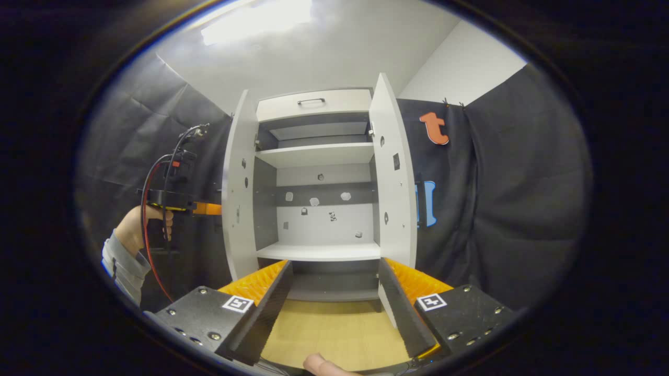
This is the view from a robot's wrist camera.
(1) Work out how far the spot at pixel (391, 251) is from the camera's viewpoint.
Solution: It's roughly 381mm from the lens.
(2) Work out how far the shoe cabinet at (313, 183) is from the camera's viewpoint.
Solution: It's roughly 767mm from the lens.
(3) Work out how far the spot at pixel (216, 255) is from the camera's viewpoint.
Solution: It's roughly 717mm from the lens.
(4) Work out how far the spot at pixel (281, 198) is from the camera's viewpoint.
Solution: It's roughly 765mm from the lens.
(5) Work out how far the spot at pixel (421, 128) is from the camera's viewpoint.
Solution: It's roughly 762mm from the lens.
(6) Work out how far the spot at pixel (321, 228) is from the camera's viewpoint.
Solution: It's roughly 752mm from the lens.
